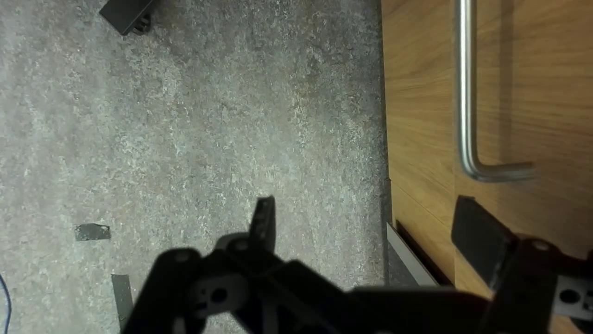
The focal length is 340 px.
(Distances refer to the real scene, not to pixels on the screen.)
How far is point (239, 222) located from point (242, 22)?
528mm

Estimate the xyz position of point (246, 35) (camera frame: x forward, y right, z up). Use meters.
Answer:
(0.857, -0.130, 0.334)

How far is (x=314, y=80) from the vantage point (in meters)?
0.880

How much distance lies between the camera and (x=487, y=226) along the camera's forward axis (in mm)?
132

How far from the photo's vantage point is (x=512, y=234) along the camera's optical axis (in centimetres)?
12.6

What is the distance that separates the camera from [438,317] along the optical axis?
8.6cm

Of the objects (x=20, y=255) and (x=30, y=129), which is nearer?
(x=30, y=129)

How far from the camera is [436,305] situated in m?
0.090

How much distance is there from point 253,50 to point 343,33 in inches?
9.15

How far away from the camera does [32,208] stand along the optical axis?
0.940 m

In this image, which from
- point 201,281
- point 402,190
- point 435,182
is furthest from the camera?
point 402,190

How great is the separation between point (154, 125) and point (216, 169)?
199 mm

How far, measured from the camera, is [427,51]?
0.530m

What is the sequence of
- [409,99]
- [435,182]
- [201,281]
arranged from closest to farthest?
1. [201,281]
2. [435,182]
3. [409,99]

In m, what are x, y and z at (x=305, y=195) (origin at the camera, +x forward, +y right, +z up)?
(0.937, 0.020, -0.077)

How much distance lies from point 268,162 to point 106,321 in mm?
683

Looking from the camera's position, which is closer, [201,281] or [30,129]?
[201,281]

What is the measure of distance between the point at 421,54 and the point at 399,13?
0.146 m

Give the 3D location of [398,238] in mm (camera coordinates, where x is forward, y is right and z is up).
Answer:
(701, 207, -147)

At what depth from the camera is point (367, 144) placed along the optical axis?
91.1 centimetres

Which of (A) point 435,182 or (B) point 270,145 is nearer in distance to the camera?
(A) point 435,182

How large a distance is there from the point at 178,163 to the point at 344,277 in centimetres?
56.9

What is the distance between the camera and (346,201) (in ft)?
3.086
